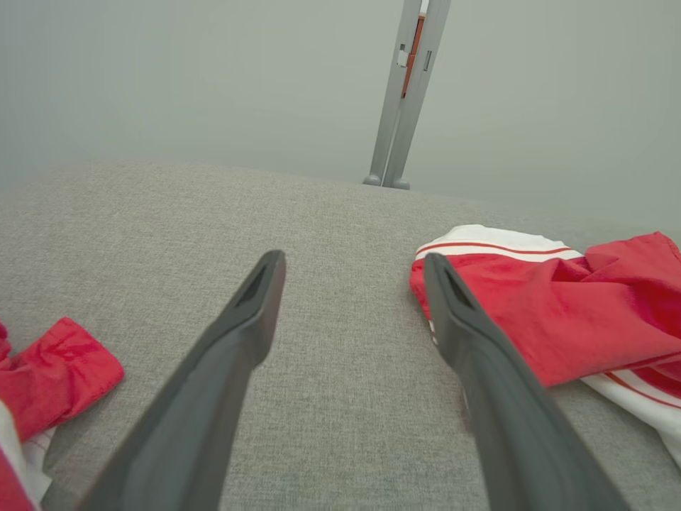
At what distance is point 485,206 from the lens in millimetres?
447

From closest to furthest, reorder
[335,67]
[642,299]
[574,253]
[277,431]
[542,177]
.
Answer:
[277,431] < [642,299] < [574,253] < [335,67] < [542,177]

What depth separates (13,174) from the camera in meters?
0.754

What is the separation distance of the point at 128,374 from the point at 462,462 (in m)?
0.192

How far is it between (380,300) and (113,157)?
1.288 feet

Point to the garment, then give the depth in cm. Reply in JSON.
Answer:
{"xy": [599, 319], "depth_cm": 20.5}

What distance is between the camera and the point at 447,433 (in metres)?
0.197

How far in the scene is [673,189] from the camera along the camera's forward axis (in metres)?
0.828

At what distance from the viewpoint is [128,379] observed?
197 millimetres

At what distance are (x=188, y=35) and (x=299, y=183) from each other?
1.378 ft

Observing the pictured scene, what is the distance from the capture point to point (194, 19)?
589 mm

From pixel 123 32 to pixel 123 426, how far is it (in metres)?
0.701

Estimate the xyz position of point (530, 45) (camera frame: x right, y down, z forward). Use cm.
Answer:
(36.0, -39.8, 62.4)

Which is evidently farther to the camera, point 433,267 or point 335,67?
point 335,67

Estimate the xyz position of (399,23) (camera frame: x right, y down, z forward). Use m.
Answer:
(0.107, -0.419, 0.603)

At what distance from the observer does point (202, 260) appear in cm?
27.8

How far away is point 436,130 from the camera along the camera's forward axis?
724 mm

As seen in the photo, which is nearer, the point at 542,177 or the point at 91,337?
the point at 91,337
